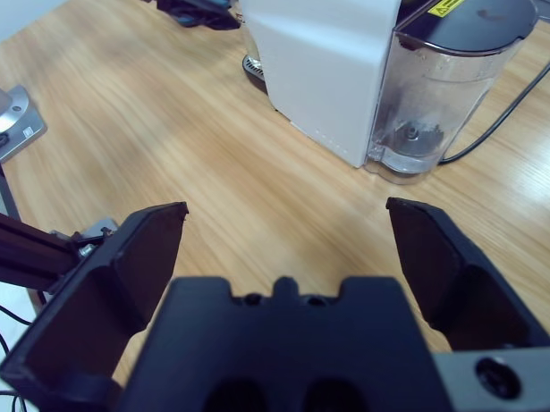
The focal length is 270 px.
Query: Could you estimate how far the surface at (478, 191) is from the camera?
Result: ~12 inches.
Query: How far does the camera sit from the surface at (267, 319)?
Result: ~2 inches.
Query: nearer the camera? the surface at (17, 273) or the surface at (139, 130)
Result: The surface at (17, 273).
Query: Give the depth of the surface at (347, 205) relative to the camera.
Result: ~12 inches.
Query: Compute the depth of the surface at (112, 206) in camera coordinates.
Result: ~15 inches.
